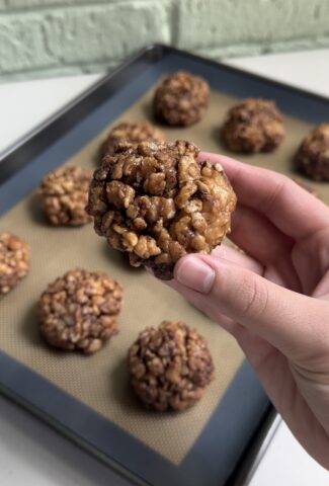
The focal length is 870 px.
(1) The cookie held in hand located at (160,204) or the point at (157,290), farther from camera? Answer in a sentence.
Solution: Between the point at (157,290) and the cookie held in hand located at (160,204), the one that lies farther from the camera is the point at (157,290).
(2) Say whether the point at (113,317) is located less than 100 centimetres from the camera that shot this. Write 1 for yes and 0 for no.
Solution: 1
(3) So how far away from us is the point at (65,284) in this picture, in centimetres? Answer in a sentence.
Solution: The range from the camera to the point at (65,284) is 44 centimetres.
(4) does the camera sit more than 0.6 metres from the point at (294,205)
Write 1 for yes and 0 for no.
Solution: 0
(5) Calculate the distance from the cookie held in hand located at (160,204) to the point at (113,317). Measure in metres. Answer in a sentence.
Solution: Measured in 3D, the distance from the cookie held in hand located at (160,204) to the point at (113,317) is 0.13 metres.
